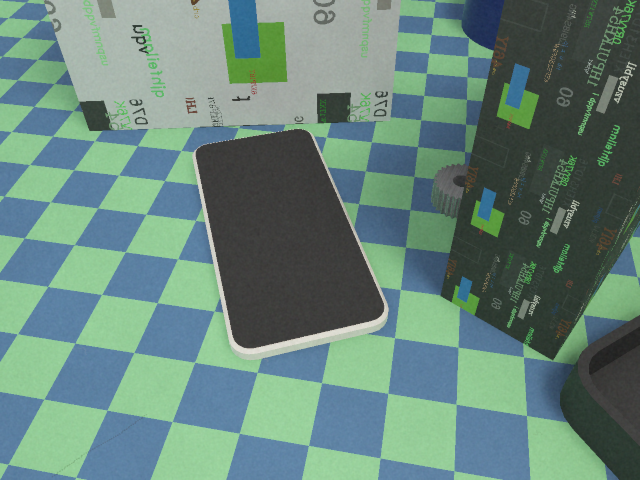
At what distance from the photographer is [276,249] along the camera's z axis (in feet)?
1.031

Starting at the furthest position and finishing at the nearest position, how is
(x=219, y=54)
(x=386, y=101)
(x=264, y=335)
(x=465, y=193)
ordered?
(x=386, y=101)
(x=219, y=54)
(x=264, y=335)
(x=465, y=193)

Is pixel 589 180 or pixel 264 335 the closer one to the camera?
pixel 589 180

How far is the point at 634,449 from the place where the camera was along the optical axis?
8.80 inches

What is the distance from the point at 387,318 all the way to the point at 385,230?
0.197 feet

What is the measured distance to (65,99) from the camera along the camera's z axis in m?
0.427

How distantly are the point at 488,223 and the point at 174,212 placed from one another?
0.594 feet

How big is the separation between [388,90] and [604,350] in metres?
0.210

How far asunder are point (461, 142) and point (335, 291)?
153mm

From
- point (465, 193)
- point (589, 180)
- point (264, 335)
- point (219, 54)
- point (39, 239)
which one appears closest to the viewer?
point (589, 180)

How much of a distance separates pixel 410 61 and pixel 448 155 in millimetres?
115

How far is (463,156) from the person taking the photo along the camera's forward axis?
1.242ft

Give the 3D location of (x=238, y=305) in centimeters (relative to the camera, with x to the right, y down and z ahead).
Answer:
(-3.9, 3.1, 28.9)

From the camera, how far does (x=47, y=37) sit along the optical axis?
0.489m

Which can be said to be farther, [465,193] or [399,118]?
[399,118]

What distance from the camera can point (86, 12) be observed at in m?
0.341

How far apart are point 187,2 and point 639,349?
295mm

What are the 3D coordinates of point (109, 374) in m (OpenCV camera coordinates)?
(-0.096, 0.061, 0.273)

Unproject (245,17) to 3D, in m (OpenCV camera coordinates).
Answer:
(-0.043, -0.128, 0.348)

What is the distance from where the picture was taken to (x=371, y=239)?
33.0 cm

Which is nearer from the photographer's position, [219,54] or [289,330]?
[289,330]

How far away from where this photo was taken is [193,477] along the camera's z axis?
0.240 metres

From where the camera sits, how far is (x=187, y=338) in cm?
28.6
